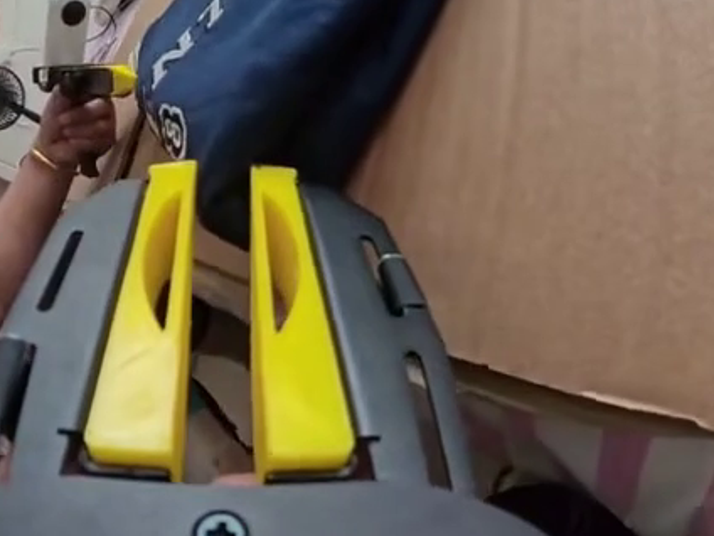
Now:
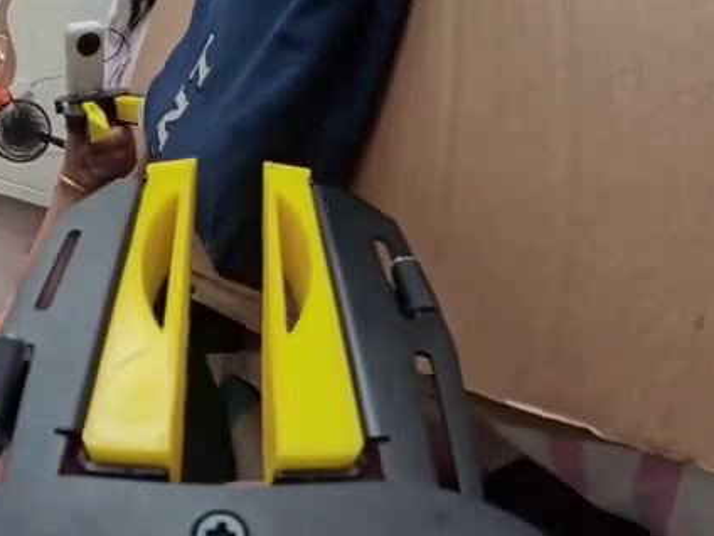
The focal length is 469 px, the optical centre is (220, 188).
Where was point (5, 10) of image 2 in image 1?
out of view
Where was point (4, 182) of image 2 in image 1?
out of view
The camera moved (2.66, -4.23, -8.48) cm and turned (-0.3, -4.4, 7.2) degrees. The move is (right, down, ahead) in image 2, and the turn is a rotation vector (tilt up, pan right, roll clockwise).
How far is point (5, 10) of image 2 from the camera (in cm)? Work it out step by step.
Match in image 1: out of view, so can't triangulate
Depth by eye ≈ 497.8 cm
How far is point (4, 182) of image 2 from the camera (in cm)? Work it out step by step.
Match in image 1: out of view, so can't triangulate
Depth by eye ≈ 491.5 cm
